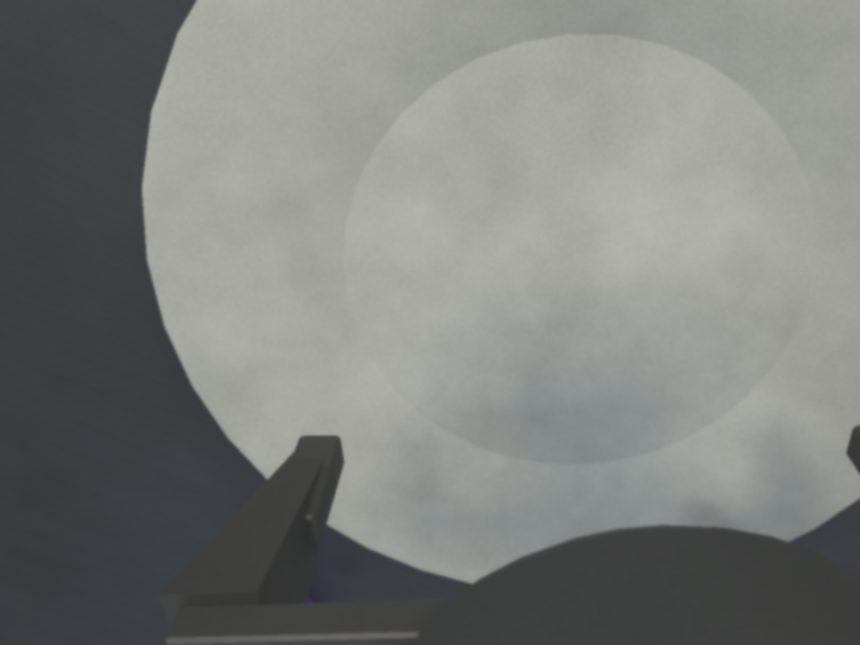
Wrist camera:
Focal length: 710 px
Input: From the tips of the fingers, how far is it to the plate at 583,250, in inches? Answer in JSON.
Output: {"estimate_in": 3.3}
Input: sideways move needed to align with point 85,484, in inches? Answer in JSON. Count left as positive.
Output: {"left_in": 7.0}
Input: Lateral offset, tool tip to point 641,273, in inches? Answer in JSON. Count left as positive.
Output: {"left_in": -0.9}
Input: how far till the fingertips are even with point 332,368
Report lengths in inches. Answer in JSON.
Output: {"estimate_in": 3.2}
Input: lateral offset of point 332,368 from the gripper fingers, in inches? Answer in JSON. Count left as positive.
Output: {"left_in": 3.0}
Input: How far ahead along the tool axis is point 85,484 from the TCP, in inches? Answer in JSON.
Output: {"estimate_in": 3.7}
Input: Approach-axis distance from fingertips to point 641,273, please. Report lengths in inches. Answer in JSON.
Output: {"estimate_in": 3.3}
